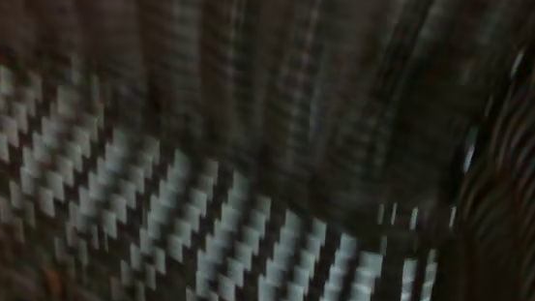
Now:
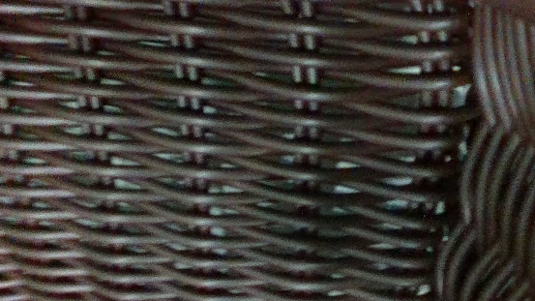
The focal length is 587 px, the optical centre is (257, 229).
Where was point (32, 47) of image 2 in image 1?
out of view
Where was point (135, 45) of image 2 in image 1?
out of view
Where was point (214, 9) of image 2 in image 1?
out of view
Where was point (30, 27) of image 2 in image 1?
out of view
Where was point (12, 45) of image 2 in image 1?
out of view
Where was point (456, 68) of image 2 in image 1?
out of view
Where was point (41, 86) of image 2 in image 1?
out of view
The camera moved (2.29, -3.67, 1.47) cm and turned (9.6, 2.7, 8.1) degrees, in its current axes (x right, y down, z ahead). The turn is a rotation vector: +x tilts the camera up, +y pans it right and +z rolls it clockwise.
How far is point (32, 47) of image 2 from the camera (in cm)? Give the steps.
Same point in image 1: out of view, so can't triangulate
Depth ≈ 16.0 cm
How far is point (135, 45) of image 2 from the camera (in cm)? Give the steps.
Same point in image 1: out of view, so can't triangulate
Depth ≈ 15.5 cm
